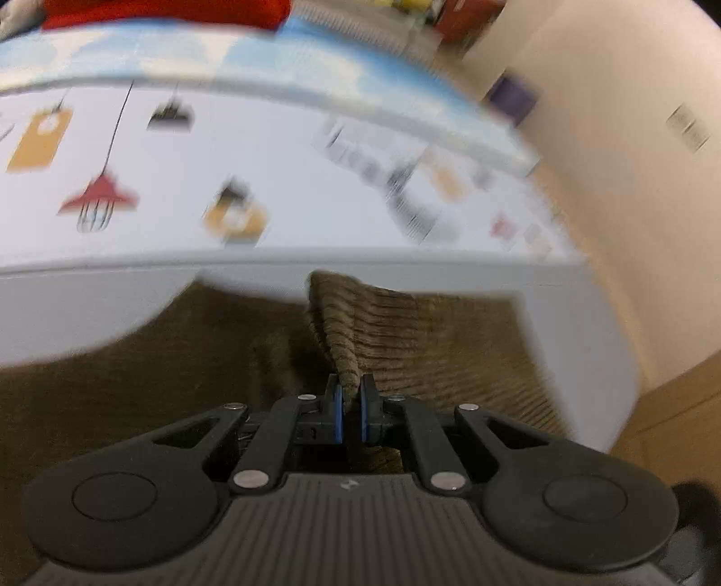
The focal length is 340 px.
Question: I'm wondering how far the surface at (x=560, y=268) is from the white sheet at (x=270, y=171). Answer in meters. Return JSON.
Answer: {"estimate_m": 0.62}

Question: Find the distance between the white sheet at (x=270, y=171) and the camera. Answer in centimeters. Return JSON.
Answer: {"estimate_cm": 35}

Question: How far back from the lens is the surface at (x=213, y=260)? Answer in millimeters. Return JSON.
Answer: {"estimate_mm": 256}

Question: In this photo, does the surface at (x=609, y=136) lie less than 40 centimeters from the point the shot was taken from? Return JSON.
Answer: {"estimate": false}

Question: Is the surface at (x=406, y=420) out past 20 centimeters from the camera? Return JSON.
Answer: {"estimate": false}

